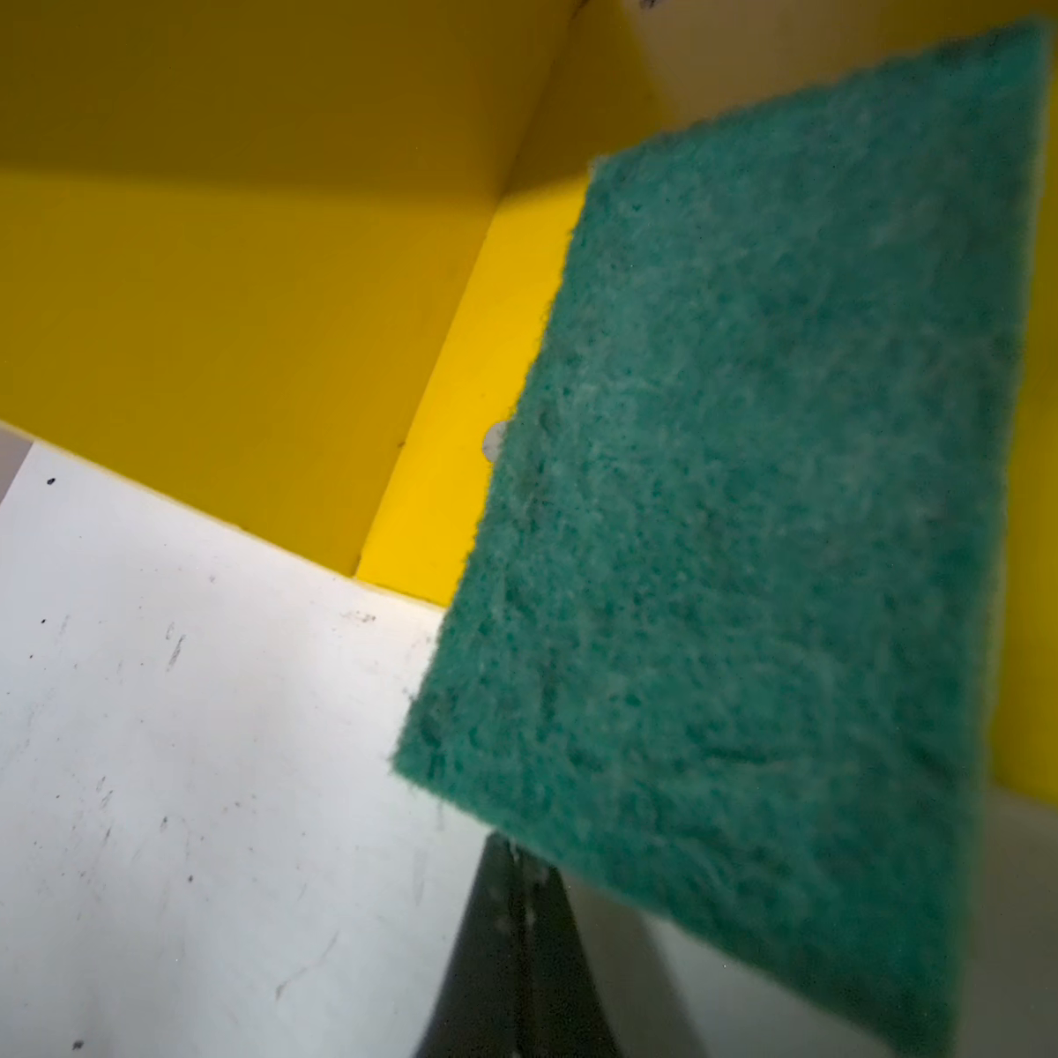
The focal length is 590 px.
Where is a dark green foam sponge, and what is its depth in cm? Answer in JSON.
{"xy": [700, 703], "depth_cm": 6.9}
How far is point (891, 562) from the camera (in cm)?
6.4
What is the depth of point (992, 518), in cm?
6.1
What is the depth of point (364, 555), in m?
0.14
